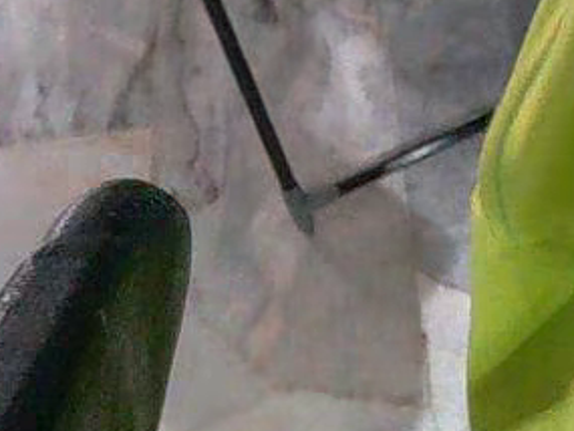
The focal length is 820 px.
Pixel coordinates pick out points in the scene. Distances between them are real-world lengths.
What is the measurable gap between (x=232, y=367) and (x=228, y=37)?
326mm

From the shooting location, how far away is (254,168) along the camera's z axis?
0.941m

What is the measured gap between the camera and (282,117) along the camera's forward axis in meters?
0.977

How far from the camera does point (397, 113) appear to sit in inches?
37.44

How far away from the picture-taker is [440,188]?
895mm

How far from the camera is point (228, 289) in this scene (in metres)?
0.875

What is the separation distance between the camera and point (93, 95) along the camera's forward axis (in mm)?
1034

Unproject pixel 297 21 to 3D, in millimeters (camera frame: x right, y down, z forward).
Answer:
(15, -249, 1046)

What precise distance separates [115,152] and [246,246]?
0.212 m

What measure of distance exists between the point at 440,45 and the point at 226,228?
34.2 cm

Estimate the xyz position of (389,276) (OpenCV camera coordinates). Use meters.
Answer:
(0.109, 0.064, 0.854)

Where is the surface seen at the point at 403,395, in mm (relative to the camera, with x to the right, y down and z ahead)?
(114, 174, 791)

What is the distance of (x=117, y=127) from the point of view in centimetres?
100.3

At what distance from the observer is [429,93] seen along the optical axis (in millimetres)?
955

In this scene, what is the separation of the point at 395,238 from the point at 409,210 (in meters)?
0.038

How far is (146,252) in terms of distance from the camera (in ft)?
0.275
